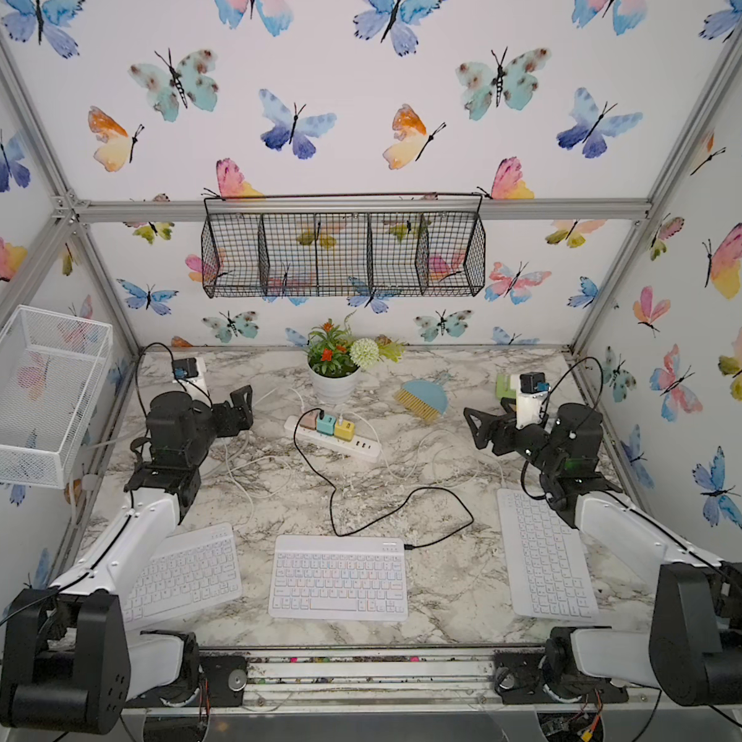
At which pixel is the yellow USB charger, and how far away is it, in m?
(345, 430), 0.993 m
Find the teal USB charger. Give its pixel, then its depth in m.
(326, 425), 1.002 m
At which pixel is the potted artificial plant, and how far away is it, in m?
(335, 360), 1.006 m
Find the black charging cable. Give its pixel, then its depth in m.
(470, 513), 0.941 m
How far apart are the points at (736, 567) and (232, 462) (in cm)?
83.3
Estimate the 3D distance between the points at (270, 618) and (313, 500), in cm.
23.6
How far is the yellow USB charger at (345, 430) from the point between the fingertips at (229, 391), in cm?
27.1
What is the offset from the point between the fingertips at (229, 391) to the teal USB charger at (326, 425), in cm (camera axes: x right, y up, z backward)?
17.3, -7.4, -15.2
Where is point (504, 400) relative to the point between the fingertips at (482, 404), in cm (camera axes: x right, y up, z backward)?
4.4, 0.8, -0.8
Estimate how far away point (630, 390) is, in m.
1.07
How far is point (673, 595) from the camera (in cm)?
44.1
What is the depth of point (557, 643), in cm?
67.7
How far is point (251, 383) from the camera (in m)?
1.17
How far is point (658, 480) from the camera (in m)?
1.00
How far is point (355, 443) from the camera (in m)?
1.02
